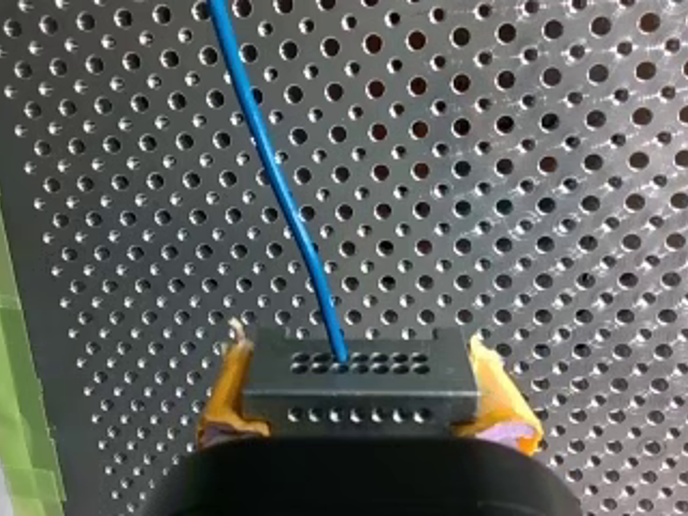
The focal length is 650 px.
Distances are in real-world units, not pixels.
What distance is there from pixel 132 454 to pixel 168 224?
16.4 centimetres

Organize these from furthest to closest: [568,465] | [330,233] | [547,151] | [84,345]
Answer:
1. [84,345]
2. [568,465]
3. [330,233]
4. [547,151]

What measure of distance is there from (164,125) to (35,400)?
0.206m

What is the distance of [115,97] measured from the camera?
33.3cm

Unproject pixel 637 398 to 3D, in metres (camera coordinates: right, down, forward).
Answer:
(0.159, 0.076, 0.348)

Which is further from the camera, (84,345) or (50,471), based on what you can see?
(50,471)

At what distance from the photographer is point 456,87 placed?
12.11 inches

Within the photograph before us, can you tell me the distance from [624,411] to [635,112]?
0.159 metres

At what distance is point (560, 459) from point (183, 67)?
0.968ft

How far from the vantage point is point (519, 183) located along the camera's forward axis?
0.315 metres

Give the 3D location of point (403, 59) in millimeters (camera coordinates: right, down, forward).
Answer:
(28, -92, 304)

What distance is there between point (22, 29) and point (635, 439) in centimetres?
38.6

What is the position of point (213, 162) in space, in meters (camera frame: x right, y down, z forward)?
(-0.067, -0.049, 0.337)

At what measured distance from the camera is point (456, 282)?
33.9cm

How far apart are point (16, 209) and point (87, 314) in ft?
0.232

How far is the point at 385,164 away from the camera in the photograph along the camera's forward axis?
0.322 metres

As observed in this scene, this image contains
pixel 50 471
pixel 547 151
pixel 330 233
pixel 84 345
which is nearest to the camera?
pixel 547 151

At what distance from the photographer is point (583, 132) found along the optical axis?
301 mm

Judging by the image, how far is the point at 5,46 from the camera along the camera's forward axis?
33.3cm

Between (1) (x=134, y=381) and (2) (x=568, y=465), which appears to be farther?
(1) (x=134, y=381)

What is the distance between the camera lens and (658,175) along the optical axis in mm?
306

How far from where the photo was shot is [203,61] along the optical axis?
1.050ft

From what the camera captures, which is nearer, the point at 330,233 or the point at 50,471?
the point at 330,233
